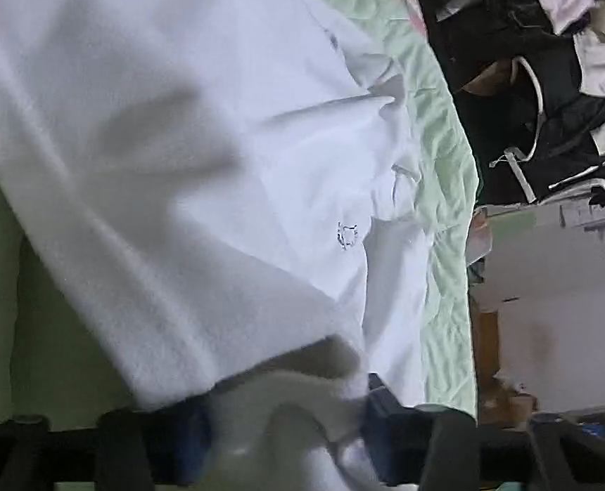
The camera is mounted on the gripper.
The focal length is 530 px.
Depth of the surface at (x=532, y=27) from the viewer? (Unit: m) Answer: 1.212 m.
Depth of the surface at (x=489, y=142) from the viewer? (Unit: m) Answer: 1.586 m.
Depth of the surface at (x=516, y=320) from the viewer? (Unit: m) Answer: 3.418 m.
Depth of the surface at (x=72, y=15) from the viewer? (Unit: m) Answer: 0.132 m.
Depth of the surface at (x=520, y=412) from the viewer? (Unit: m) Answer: 2.700 m.
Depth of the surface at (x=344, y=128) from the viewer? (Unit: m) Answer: 0.495 m.
